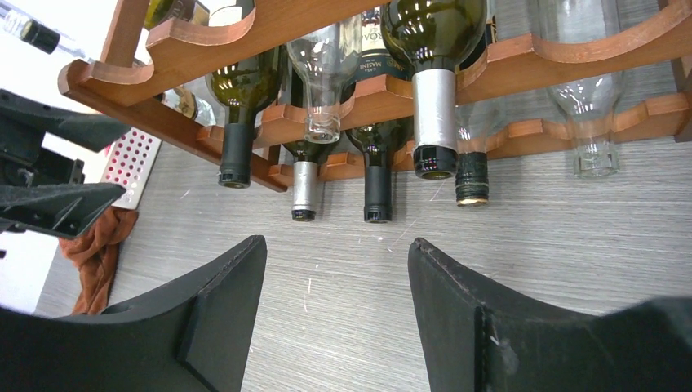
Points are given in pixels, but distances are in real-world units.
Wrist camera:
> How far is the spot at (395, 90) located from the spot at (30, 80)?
Approximately 96.6 centimeters.
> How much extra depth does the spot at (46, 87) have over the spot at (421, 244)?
Approximately 70.6 centimeters.
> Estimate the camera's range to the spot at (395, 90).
Approximately 25.8 centimeters.
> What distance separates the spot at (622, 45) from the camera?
Approximately 20.3 centimeters.
